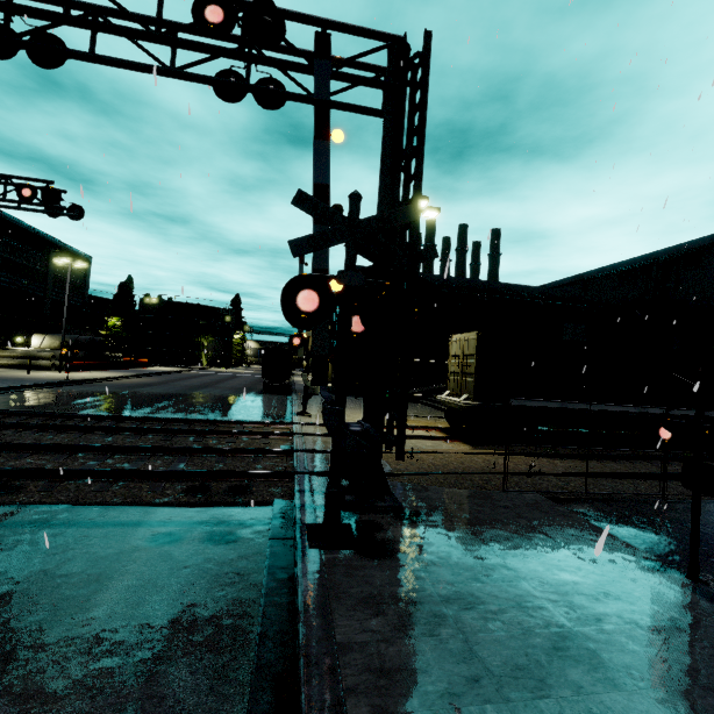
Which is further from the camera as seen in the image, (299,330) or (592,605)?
(299,330)

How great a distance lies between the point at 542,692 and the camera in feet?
10.2

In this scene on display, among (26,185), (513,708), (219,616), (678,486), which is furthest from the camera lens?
(26,185)

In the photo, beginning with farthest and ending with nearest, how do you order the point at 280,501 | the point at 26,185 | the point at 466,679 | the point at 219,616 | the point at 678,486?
1. the point at 26,185
2. the point at 678,486
3. the point at 280,501
4. the point at 219,616
5. the point at 466,679

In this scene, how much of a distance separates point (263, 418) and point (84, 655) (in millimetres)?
14340

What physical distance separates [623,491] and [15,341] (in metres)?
52.5

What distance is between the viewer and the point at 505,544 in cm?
571

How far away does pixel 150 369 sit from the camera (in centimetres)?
4948

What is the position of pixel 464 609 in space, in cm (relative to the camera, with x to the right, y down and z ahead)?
(117, 275, 409)

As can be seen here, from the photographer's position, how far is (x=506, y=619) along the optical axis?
13.1 ft

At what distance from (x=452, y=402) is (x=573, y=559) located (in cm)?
926

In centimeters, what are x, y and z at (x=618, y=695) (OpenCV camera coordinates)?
(216, 280, 312)

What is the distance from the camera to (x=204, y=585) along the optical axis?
15.2 feet

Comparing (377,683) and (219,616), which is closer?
(377,683)

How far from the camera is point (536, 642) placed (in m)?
3.67

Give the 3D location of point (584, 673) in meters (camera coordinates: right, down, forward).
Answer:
(2.01, 2.80, 3.33)

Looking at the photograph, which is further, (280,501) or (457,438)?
(457,438)

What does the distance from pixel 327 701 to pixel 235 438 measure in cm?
993

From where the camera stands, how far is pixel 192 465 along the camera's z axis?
9.10 metres

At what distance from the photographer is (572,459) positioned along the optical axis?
11.8 m

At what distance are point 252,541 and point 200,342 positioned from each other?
239 feet

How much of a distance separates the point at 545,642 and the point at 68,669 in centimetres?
440

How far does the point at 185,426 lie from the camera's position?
1364cm
